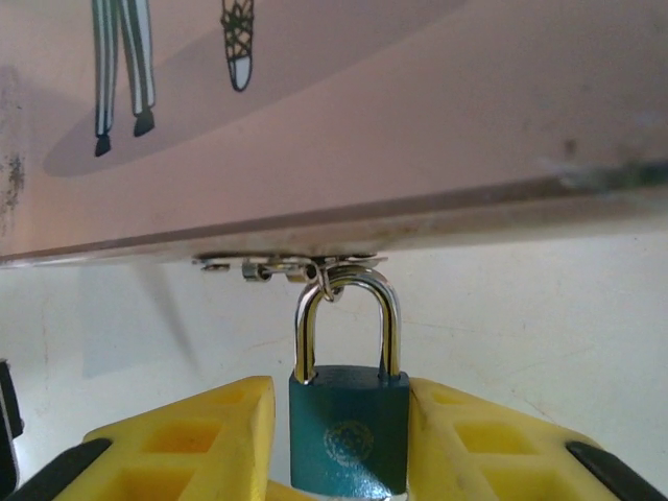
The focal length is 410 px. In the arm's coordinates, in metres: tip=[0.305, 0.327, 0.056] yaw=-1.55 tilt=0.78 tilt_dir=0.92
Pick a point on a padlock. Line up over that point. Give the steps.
Padlock: at (350, 428)
Where the gripper would land: (337, 397)
Error right in the picture: about 0.008 m
Error up in the picture: about -0.002 m
Picture right, in the arm's axes = (cos(yaw), sin(yaw)) = (cos(-1.55), sin(-1.55)) = (0.021, -1.000)
Picture up, in the arm's axes = (-sin(yaw), cos(yaw)) = (1.000, 0.021)
Move = error right * picture right + error up * picture up = 0.008 * (0.021, -1.000) + (-0.002) * (1.000, 0.021) = (-0.002, -0.008) m
New position = tip + move = (0.305, 0.327) + (-0.002, -0.008) = (0.303, 0.319) m
Distance to move = sqrt((-0.002)^2 + (-0.008)^2) = 0.008 m
Already lined up (within 0.02 m)? 0.008 < 0.02, so yes
